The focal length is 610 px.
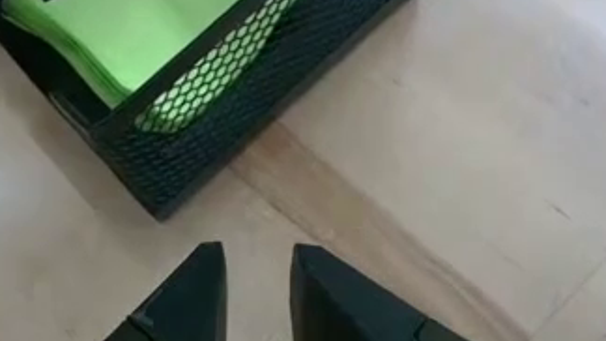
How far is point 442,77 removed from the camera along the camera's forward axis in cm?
17.2

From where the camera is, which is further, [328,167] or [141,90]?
[328,167]

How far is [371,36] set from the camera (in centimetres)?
18.0

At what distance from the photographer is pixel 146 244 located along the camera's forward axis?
0.161 meters

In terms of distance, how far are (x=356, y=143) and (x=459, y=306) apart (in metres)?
0.049

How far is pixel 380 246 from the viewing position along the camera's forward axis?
15.4 centimetres

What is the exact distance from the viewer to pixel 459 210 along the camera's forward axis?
0.510 feet

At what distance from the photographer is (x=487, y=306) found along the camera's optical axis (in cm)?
14.4

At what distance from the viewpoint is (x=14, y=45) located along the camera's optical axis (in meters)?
0.185

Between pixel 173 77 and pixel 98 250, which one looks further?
pixel 98 250

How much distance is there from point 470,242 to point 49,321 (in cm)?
10.9

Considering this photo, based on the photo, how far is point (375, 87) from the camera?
173mm

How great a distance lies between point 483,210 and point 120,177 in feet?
0.297

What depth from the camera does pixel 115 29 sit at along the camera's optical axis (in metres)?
0.181

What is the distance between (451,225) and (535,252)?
19mm

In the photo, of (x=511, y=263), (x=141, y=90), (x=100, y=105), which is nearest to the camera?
(x=141, y=90)

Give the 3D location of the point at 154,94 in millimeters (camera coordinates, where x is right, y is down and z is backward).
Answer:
(-31, -16, -122)

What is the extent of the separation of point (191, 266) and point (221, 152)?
0.071m

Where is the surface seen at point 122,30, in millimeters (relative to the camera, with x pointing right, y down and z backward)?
(-55, -43, -180)

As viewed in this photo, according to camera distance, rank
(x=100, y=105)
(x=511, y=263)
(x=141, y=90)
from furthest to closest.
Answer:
(x=100, y=105)
(x=511, y=263)
(x=141, y=90)

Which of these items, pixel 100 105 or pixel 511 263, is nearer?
pixel 511 263

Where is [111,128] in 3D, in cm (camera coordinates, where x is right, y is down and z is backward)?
(-3.9, -0.9, -11.9)

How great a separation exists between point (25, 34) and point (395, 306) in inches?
6.18
